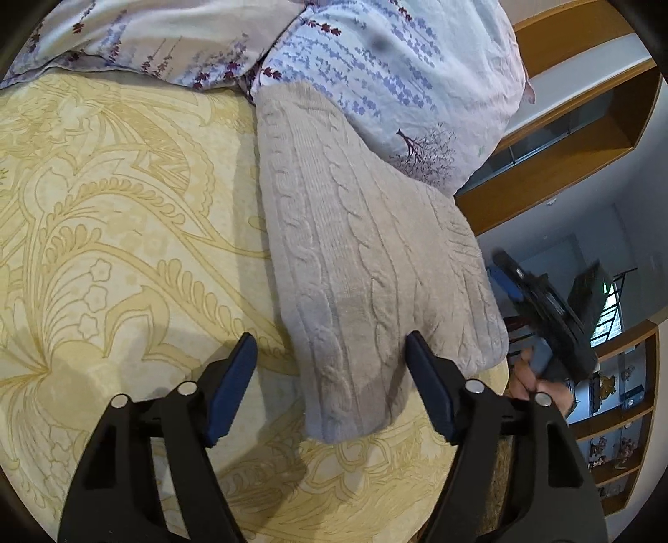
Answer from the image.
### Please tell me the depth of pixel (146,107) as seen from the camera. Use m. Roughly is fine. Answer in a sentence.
The depth of pixel (146,107) is 0.11 metres.

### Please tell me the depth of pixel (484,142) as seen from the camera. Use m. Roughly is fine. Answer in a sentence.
The depth of pixel (484,142) is 0.30 metres.

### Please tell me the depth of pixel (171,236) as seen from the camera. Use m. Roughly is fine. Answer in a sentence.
The depth of pixel (171,236) is 0.11 metres.

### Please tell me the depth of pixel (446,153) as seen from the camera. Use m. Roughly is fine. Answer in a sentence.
The depth of pixel (446,153) is 0.29 metres.

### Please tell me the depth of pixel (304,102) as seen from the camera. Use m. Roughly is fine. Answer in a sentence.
The depth of pixel (304,102) is 0.17 metres.

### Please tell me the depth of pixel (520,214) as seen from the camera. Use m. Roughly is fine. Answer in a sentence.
The depth of pixel (520,214) is 1.27 metres.

